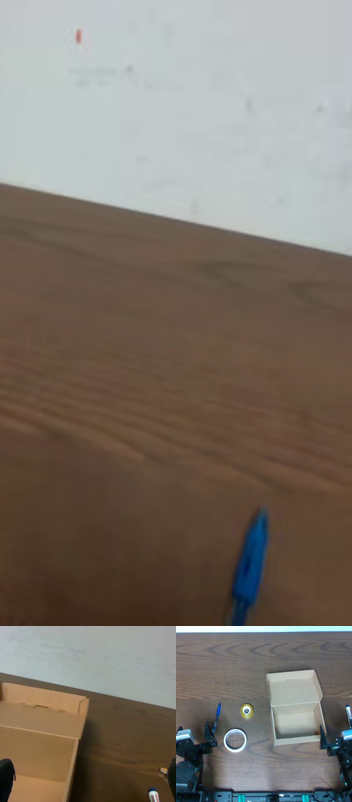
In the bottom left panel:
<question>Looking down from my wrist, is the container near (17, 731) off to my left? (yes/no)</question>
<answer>Yes</answer>
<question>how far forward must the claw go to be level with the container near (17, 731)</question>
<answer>124 mm</answer>
